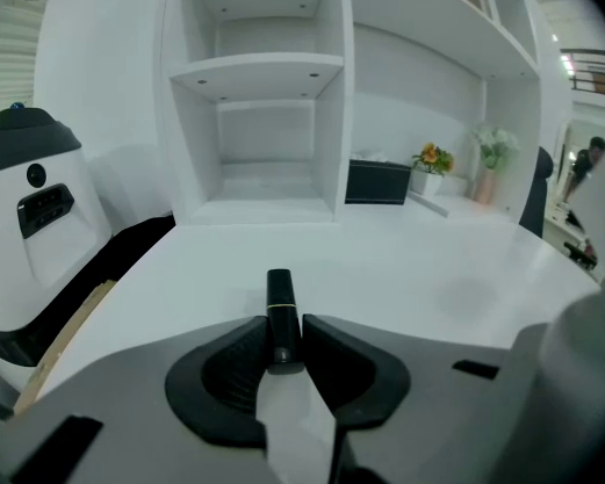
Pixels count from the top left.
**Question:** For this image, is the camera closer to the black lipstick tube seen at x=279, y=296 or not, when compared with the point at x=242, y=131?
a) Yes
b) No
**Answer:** a) Yes

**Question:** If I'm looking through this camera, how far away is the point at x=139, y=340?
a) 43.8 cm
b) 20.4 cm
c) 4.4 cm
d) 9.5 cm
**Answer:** d) 9.5 cm

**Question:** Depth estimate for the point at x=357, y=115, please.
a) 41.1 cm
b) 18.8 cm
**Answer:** a) 41.1 cm

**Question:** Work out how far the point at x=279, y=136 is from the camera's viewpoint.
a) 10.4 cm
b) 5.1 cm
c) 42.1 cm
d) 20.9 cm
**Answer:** c) 42.1 cm

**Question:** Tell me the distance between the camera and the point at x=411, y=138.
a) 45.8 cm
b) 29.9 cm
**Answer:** a) 45.8 cm

